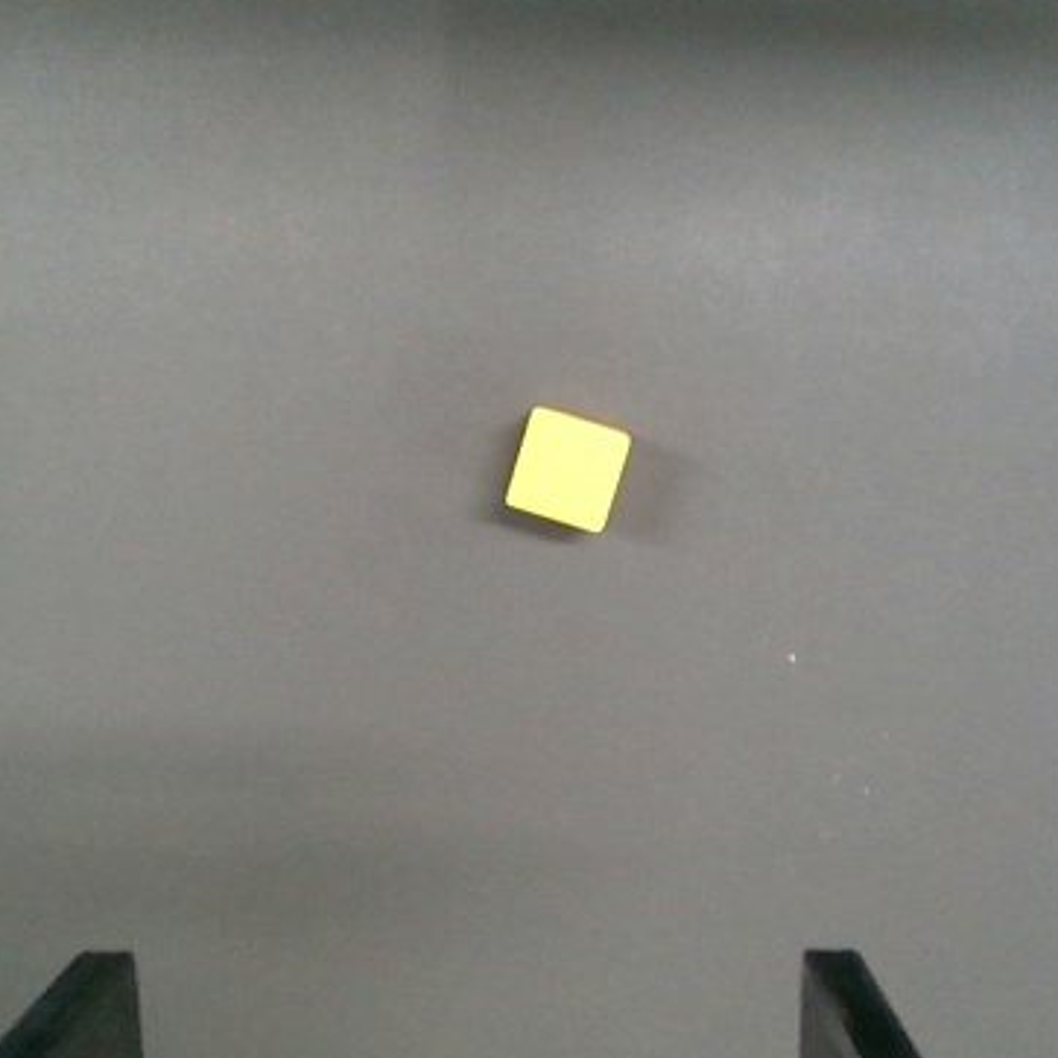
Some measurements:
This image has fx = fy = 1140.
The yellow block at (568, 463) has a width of 5.1 centimeters.
